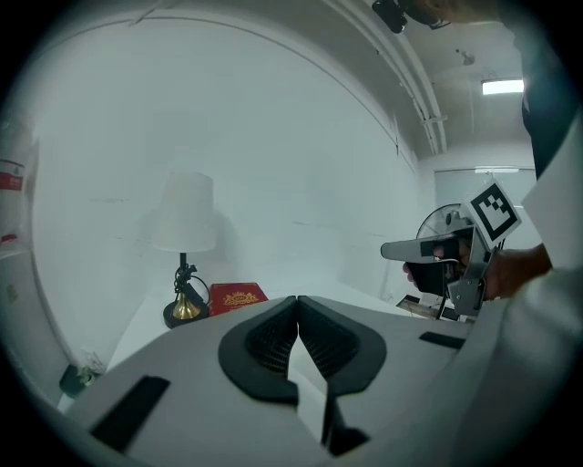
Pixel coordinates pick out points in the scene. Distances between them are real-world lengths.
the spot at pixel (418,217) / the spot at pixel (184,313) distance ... 284.6 cm.
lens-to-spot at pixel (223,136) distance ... 39.2 cm.
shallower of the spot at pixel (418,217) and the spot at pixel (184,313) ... The spot at pixel (184,313).
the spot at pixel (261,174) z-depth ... 48.6 cm.
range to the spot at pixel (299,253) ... 61.0 cm.
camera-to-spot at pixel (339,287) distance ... 66.7 cm.
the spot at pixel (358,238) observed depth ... 84.8 cm.
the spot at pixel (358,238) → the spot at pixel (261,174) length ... 70.2 cm.
